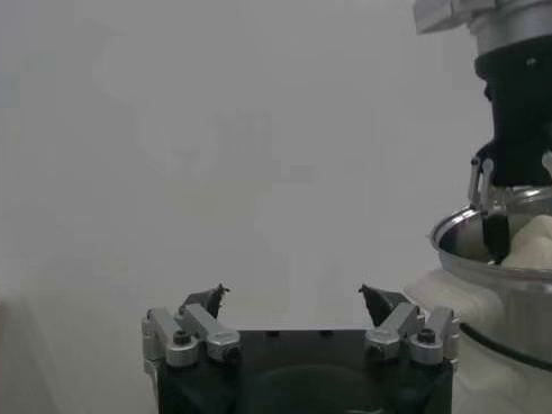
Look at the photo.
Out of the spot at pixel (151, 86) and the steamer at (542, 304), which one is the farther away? the spot at pixel (151, 86)
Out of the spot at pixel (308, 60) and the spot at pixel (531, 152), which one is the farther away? the spot at pixel (308, 60)
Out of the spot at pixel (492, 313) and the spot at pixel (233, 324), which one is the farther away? the spot at pixel (233, 324)
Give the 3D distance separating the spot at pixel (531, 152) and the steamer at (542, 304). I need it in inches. 4.8 inches
